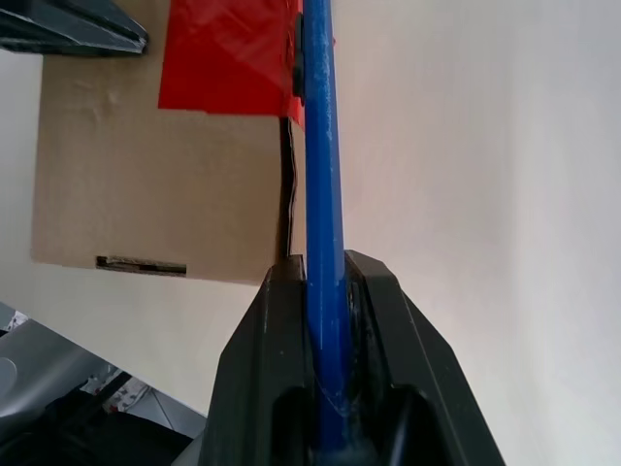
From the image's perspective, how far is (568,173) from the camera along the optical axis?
0.550 feet

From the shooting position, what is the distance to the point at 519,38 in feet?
0.561

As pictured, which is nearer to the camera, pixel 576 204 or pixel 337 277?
pixel 337 277

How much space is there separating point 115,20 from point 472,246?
16.7cm

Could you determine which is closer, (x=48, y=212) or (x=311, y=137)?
(x=311, y=137)

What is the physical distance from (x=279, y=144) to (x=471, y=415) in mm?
91

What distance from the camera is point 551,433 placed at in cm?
17.1

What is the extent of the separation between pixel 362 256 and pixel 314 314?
0.023m

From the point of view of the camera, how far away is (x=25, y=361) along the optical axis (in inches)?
13.89

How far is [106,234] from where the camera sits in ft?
0.439

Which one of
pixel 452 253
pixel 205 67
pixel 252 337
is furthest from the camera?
pixel 452 253

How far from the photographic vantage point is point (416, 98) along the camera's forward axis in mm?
181

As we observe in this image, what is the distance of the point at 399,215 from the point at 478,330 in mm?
66

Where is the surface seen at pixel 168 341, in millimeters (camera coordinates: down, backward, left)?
(61, -208, 73)

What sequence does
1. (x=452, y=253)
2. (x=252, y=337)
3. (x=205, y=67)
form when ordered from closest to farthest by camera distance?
(x=252, y=337) < (x=205, y=67) < (x=452, y=253)

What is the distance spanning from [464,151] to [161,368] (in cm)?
19.3

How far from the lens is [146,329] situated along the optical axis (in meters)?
0.211

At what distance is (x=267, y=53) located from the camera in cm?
12.2

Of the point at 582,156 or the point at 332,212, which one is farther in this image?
the point at 582,156

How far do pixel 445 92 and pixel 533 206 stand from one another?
66 millimetres

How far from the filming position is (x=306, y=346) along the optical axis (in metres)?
0.063

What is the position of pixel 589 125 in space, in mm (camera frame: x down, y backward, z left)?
(-45, -165, -127)

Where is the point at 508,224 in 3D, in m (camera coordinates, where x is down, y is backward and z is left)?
(-0.002, -0.173, -0.095)
